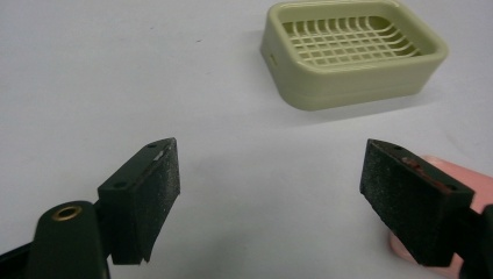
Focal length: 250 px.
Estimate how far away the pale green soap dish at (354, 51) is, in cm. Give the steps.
Physical span ≈ 13.1 cm
Opposite edges: (264, 57), (447, 49)
Span in pixels = √((447 - 264)² + (57 - 49)²) = 183 px
Distance from the camera = focal length × physical span / span in pixels = 250 × 13.1 / 183 = 17.9 cm
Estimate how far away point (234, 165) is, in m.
0.151
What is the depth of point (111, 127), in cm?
15.9
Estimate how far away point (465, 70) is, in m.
0.222
